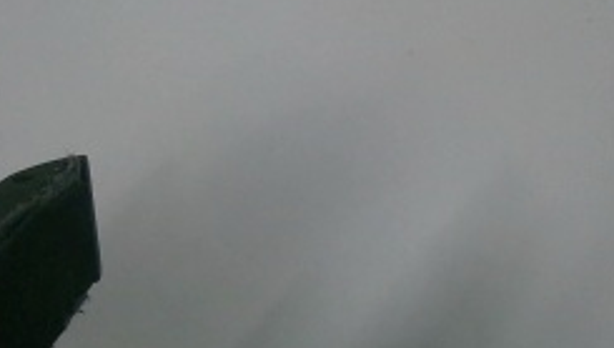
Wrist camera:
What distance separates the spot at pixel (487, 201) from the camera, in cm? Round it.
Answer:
16 centimetres
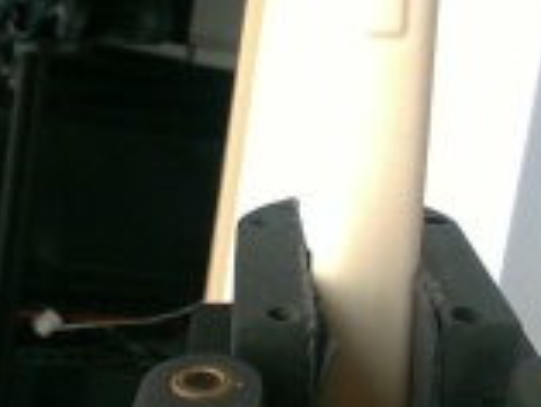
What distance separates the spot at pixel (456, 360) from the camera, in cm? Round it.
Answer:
8 centimetres
